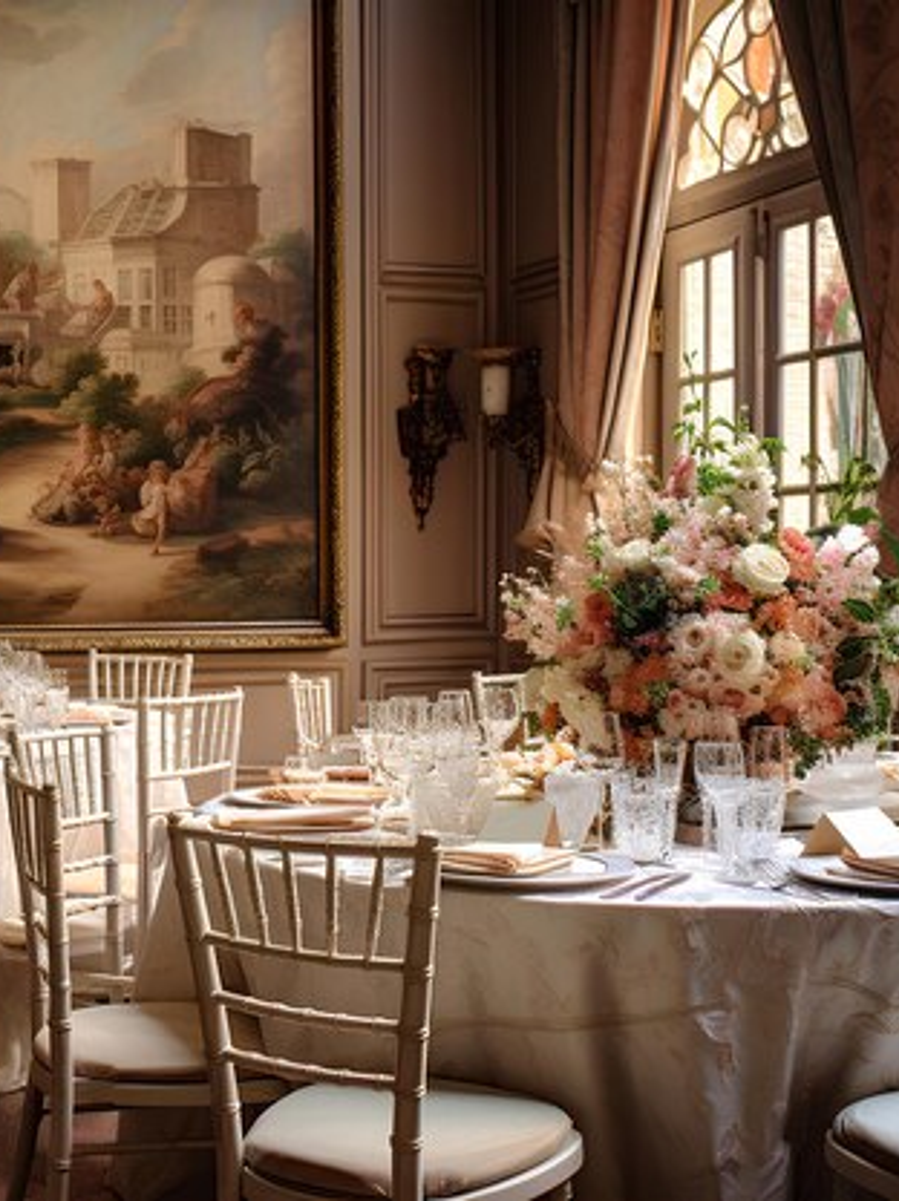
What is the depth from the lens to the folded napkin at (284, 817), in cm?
371.9
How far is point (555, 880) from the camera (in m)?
3.125
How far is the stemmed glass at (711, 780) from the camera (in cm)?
319.3
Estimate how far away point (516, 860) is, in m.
3.176
